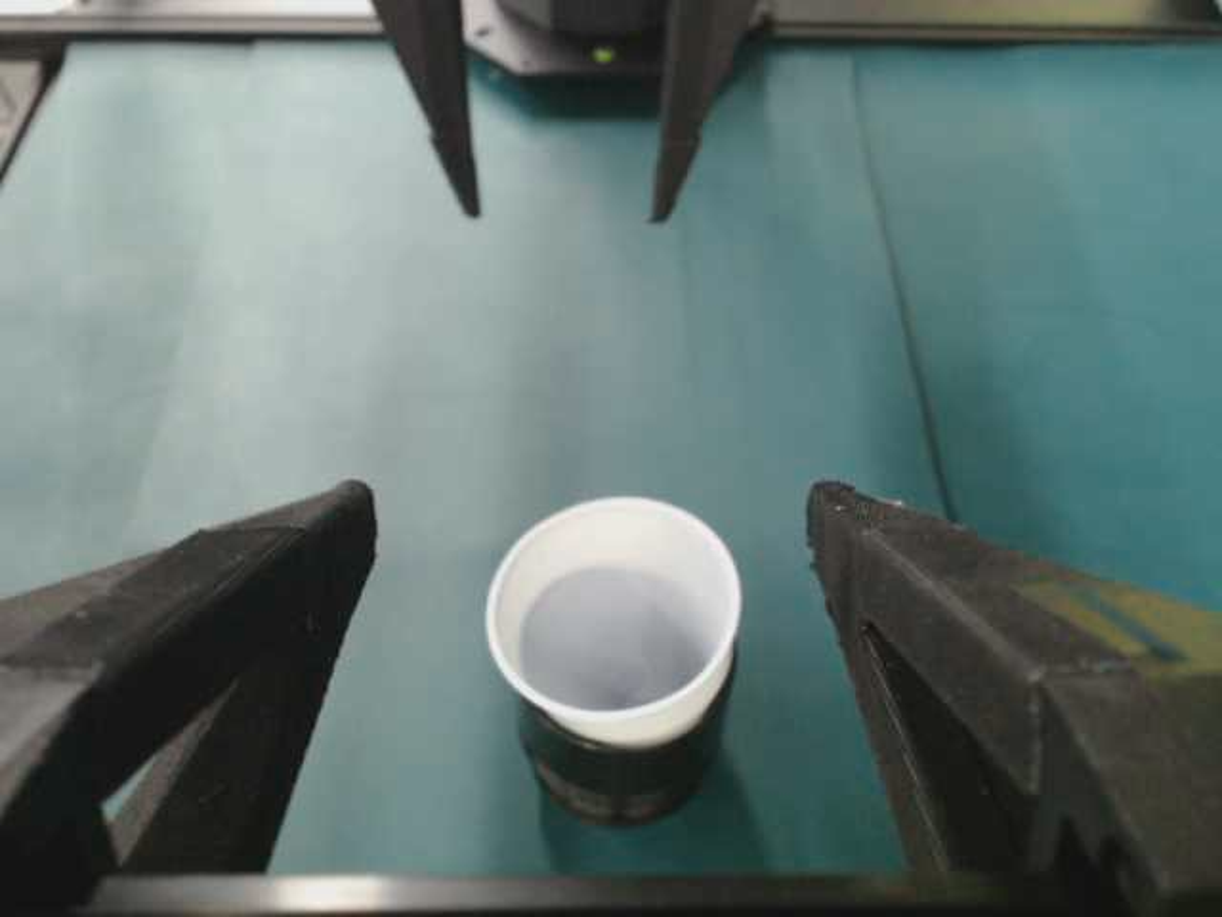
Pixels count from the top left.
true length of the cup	110 millimetres
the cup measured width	69 millimetres
